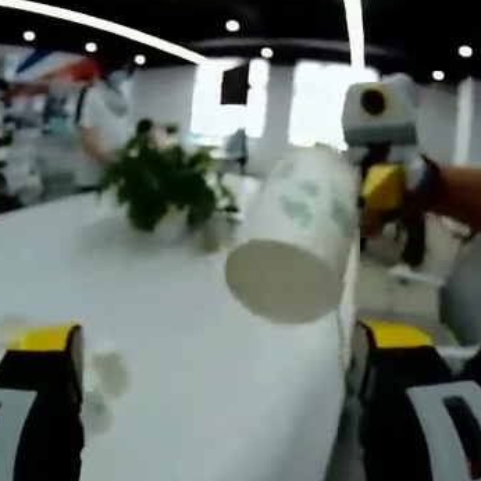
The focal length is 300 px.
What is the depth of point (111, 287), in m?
0.626
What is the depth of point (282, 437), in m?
0.293
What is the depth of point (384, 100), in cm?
22.7
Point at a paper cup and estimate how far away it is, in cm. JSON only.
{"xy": [285, 268], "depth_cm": 11.9}
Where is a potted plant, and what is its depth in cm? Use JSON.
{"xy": [156, 180], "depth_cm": 75.7}
